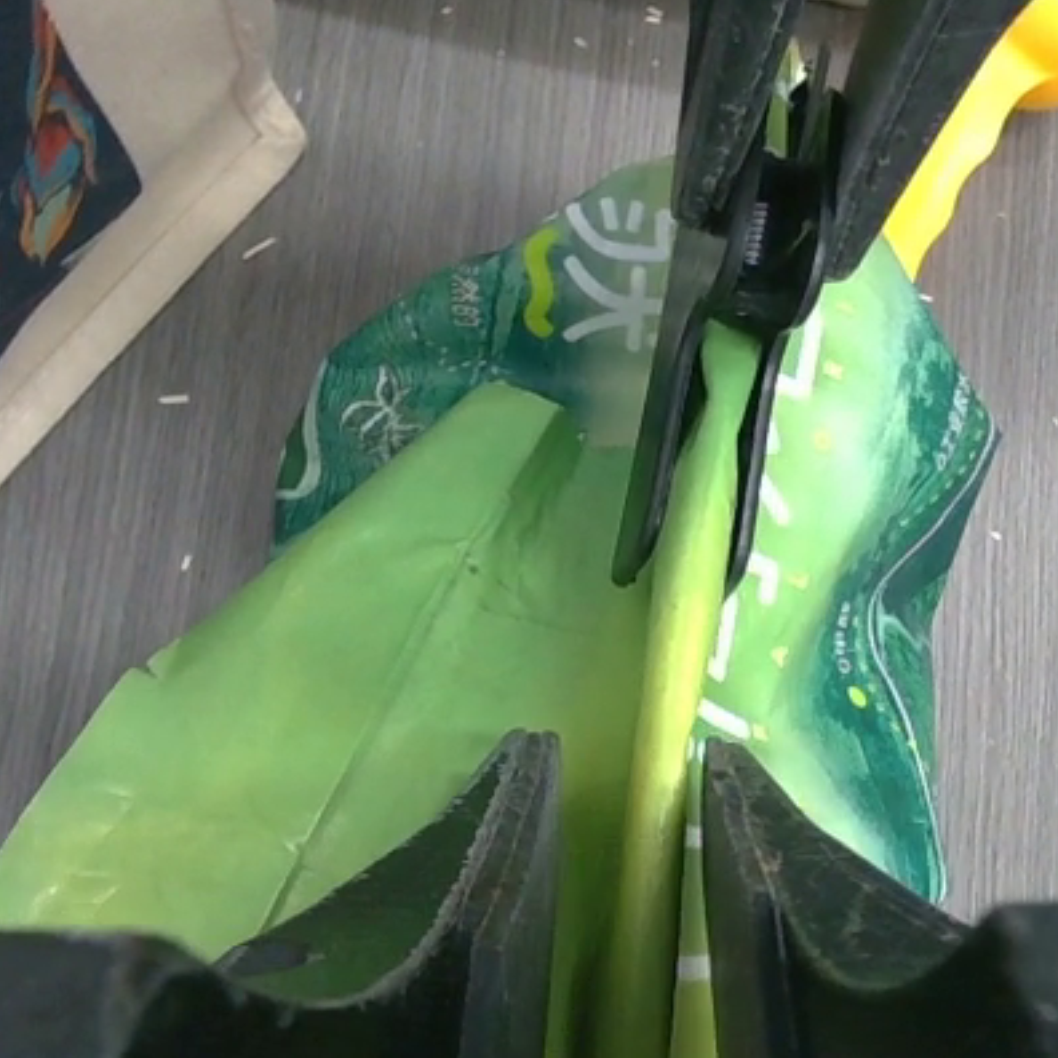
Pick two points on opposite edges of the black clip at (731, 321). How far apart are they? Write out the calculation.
True size ≈ 1.9 cm
Endpoints: (664, 308), (788, 332)
Size in the image = √((788 − 664)² + (332 − 308)²) = 126 px
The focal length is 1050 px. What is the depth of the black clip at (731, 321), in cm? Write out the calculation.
Distance from the camera = focal length × true size ÷ size in the image = 1050 × 1.9 ÷ 126 = 15.8 cm
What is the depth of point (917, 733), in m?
0.209
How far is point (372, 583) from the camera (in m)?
0.165
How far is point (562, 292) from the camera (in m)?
0.188
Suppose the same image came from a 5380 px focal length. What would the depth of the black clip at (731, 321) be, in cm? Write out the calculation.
Distance from the camera = focal length × true size ÷ size in the image = 5380 × 1.9 ÷ 126 = 81.1 cm
